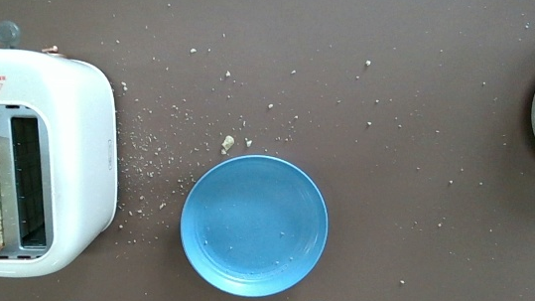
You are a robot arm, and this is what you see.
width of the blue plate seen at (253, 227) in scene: 197 millimetres.
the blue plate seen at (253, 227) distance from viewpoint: 538 millimetres.
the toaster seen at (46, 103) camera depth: 350 millimetres.
